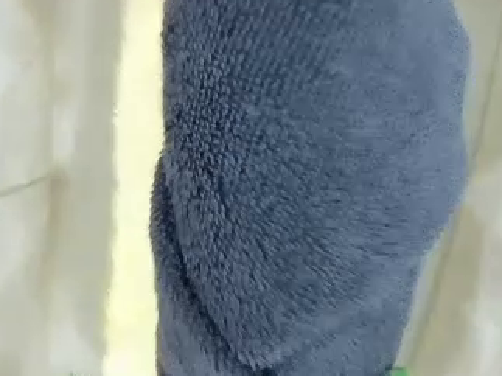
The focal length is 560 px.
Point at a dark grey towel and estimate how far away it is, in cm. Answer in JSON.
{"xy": [311, 173], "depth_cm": 10.6}
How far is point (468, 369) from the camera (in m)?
0.229
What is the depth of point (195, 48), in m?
0.106
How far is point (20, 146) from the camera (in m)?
0.216
